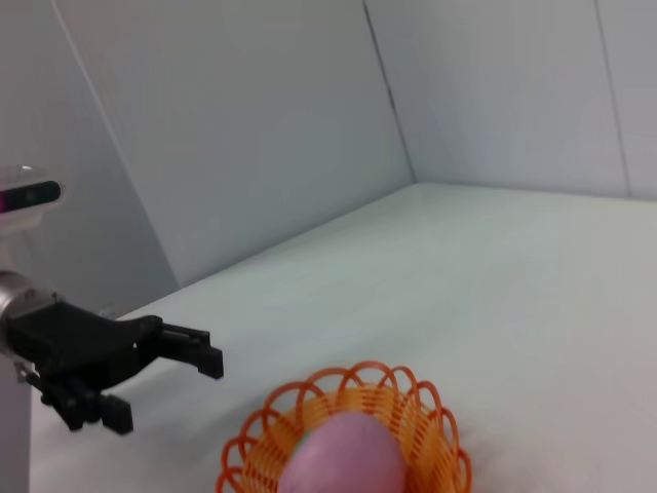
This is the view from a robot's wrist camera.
How far back from the basket @ (x=412, y=411) is the spot at (x=557, y=164) along the optical axis? 0.350 metres.
Need depth of the spot at (x=40, y=44) from the camera. 0.892 metres.
Tell me the distance between the camera and the spot at (x=397, y=95). 0.933 metres.
